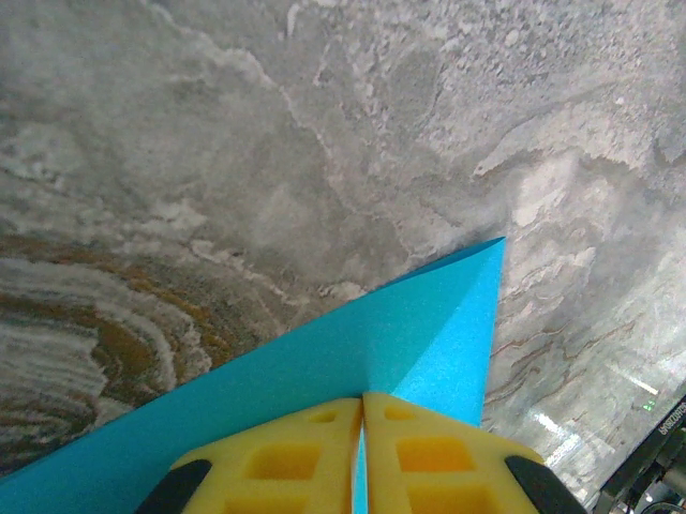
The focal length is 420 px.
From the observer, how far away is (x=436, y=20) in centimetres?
6.3

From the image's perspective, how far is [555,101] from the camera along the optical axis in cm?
8.8

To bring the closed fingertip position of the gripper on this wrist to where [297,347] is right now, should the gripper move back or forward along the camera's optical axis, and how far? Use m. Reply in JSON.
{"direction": "back", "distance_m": 0.020}

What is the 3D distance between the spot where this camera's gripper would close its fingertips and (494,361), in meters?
0.050

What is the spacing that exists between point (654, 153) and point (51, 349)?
157 millimetres

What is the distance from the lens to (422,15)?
61mm

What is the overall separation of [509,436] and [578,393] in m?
0.050

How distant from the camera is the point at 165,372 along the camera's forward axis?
0.061 meters

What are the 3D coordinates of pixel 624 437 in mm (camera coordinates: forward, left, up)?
(288, -191, -125)

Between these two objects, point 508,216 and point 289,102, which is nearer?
point 289,102

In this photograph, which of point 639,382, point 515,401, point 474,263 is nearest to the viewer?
point 474,263

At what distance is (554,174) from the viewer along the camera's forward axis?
10.0cm

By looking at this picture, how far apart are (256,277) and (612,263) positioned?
13.3cm

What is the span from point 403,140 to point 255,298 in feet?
0.114

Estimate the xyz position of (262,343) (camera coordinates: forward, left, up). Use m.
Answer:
(0.069, 0.014, -0.014)

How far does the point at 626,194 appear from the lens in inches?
5.03

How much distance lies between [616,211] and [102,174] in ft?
0.451

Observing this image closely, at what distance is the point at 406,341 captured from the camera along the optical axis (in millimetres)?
90

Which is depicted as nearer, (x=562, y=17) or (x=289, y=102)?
(x=289, y=102)

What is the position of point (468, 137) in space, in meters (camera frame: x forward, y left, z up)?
(0.078, -0.022, 0.022)

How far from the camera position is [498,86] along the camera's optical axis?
0.251 ft

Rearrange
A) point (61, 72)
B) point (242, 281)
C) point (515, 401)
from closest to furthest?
point (61, 72) < point (242, 281) < point (515, 401)

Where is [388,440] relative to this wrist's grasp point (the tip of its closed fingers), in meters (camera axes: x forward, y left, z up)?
(-0.024, -0.005, 0.005)

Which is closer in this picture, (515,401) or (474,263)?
(474,263)

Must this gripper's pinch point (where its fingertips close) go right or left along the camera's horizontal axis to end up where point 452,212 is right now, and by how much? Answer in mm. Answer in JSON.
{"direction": "right", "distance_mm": 20}

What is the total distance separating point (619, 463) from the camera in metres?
0.321
